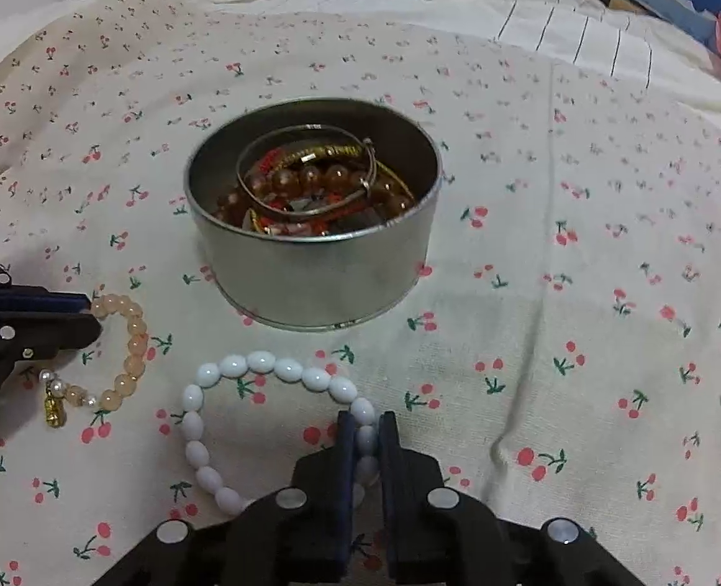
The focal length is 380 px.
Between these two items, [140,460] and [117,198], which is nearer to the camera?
[140,460]

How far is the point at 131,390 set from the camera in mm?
124

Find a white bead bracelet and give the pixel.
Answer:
[254, 365]

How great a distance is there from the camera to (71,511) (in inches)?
3.58

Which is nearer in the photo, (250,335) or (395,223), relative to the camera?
(395,223)

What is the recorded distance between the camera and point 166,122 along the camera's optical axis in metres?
0.233

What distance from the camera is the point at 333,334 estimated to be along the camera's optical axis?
5.41 inches

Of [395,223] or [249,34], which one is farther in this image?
[249,34]

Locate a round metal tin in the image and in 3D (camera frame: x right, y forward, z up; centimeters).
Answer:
[317, 270], at (-1.3, 11.9, 0.7)

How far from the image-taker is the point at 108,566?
0.082 metres

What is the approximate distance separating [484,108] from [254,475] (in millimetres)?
270

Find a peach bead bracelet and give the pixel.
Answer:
(136, 350)

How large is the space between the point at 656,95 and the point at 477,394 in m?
0.449

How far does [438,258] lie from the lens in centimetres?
15.7

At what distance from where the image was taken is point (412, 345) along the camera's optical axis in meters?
0.132

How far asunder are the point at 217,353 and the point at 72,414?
0.227 ft

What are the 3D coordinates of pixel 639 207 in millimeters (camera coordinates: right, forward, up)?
(165, 180, 56)

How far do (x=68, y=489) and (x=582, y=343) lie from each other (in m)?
0.201

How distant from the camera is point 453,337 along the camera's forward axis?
13.2 cm

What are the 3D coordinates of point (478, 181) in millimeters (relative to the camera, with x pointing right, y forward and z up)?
(61, 190, 60)
